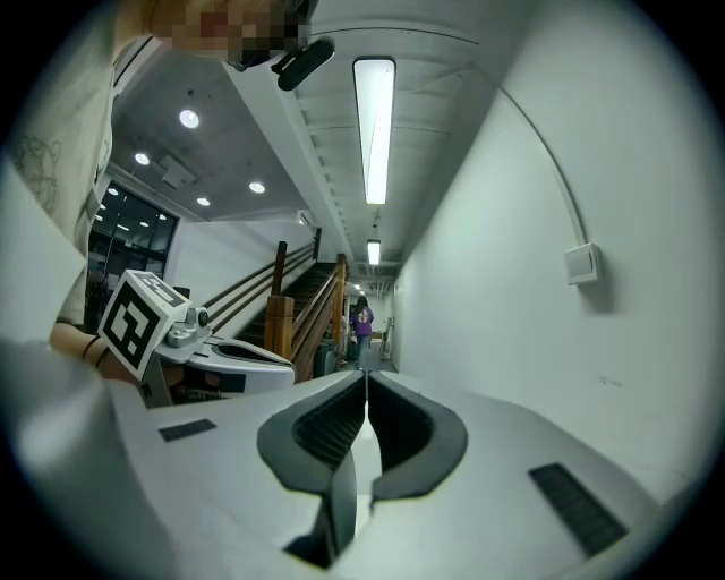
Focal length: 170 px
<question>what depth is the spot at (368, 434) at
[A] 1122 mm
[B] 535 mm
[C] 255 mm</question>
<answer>[B]</answer>
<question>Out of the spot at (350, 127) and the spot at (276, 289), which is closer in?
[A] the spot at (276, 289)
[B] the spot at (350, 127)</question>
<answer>[B]</answer>
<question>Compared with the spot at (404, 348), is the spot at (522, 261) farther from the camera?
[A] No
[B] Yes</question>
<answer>[A]</answer>
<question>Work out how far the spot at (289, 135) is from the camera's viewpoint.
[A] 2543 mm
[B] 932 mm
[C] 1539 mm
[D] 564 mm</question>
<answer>[B]</answer>
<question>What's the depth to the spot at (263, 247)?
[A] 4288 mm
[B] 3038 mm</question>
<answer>[B]</answer>
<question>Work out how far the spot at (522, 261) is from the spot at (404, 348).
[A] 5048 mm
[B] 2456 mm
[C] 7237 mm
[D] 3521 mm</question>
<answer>[B]</answer>
